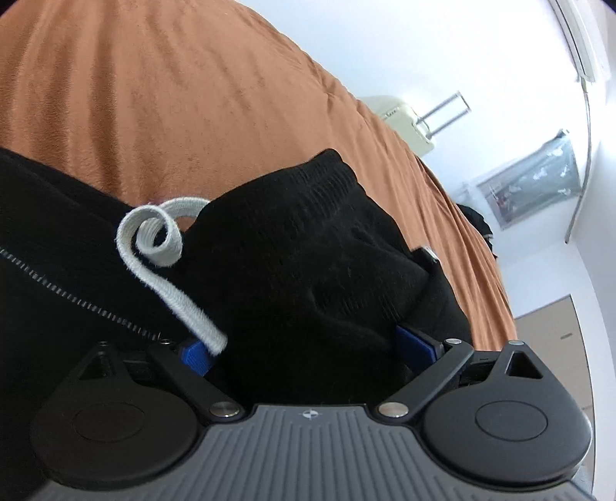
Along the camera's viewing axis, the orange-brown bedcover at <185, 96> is 0.210 m out.
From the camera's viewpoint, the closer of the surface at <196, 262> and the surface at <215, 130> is the surface at <196, 262>.
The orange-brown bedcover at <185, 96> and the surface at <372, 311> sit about 0.233 m from each other.
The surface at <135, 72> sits 0.175 m from the camera.
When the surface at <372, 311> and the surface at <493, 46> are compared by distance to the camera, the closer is the surface at <372, 311>.
